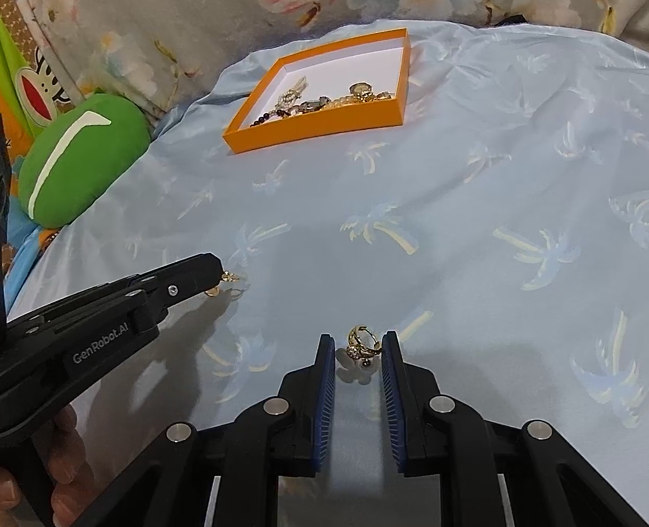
Query: The spot at pixel <328, 14> is how far from the camera in millimetres?
Result: Roughly 411 mm
Query: Quick one: the spot at pixel <99, 392> nearer the lens than the spot at pixel <371, 18>? True or false?
Result: True
Query: Which has the larger distance to the camera, the spot at pixel <466, 165> or the spot at pixel <416, 270>?
Result: The spot at pixel <466, 165>
Query: How far away does the spot at pixel <591, 97> sit from the point where this was shot in millimetres?
Result: Roughly 205 mm
